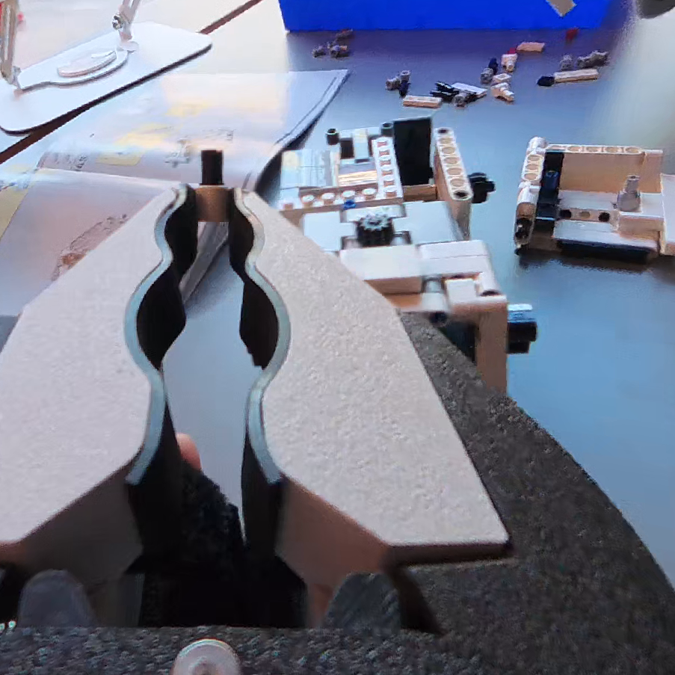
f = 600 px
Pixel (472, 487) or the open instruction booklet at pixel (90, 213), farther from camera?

the open instruction booklet at pixel (90, 213)

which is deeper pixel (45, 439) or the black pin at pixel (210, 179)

the black pin at pixel (210, 179)

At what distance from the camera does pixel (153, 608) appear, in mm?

129 millimeters

